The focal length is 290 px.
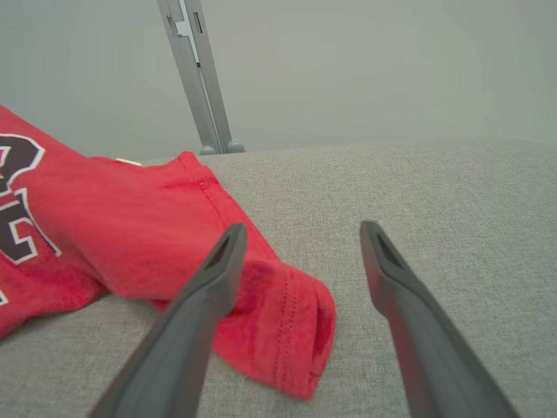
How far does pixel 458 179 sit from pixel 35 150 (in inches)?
13.43

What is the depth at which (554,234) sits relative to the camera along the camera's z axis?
7.84 inches

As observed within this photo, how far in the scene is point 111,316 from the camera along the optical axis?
7.11 inches

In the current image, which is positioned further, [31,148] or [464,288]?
[31,148]

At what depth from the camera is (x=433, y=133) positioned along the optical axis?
0.647 metres

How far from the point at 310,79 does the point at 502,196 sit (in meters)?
0.459

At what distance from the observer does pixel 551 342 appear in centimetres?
14.2

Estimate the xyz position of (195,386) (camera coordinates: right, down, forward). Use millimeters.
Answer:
(-19, 41, 66)

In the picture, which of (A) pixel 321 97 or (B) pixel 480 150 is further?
(A) pixel 321 97

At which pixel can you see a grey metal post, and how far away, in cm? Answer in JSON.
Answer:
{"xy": [200, 93], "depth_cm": 62.2}

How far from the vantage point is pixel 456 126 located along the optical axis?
63.2 cm

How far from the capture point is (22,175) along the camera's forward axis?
18.1cm

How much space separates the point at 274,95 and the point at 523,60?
1.700 feet

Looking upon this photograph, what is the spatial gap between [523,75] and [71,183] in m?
0.793

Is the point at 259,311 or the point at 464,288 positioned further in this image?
the point at 464,288

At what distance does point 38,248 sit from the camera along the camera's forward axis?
0.183 meters

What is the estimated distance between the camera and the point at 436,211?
23.1 cm

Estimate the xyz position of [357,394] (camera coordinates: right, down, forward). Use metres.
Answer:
(0.038, 0.089, 0.135)
